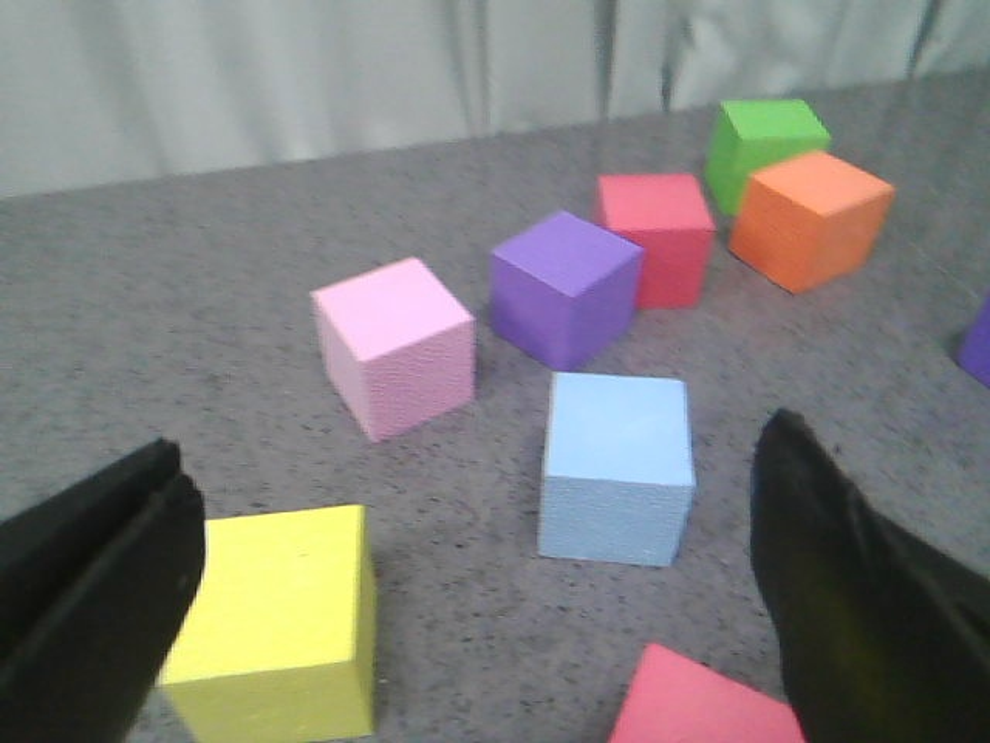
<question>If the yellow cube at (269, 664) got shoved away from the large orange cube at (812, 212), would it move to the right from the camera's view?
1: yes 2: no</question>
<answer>2</answer>
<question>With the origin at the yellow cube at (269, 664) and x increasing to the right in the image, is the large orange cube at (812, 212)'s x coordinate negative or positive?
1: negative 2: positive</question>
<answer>2</answer>
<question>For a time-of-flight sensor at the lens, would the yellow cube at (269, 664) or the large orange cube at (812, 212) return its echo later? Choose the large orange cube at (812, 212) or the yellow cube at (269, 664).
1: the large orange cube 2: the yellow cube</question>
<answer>1</answer>
